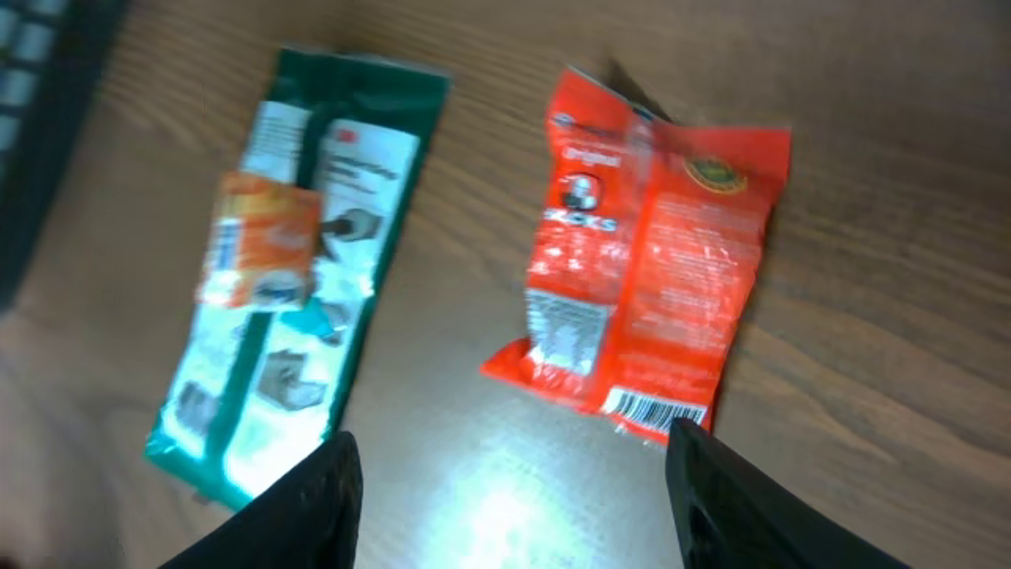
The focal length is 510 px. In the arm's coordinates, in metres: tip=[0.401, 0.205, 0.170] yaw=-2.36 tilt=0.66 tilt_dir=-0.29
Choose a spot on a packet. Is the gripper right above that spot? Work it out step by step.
Packet: pixel (665, 188)
Going straight down, the gripper lands at: (612, 405)
Error right in the image: about 0.026 m
Error up in the image: about 0.093 m
Image right, in the arm's axes = (cos(yaw), sin(yaw)) = (cos(-2.36), sin(-2.36)) = (-0.710, -0.704)
Image up, in the arm's axes = (-sin(yaw), cos(yaw)) = (0.704, -0.710)
Move = error right * image right + error up * image up = 0.026 * (-0.710, -0.704) + 0.093 * (0.704, -0.710) = (0.047, -0.084) m
Target = tip + move = (0.401, 0.205) + (0.047, -0.084) = (0.448, 0.121) m
Distance to move = sqrt(0.047^2 + (-0.084)^2) = 0.096 m
Lined up (within 0.02 m)? 0.096 >= 0.02, so no
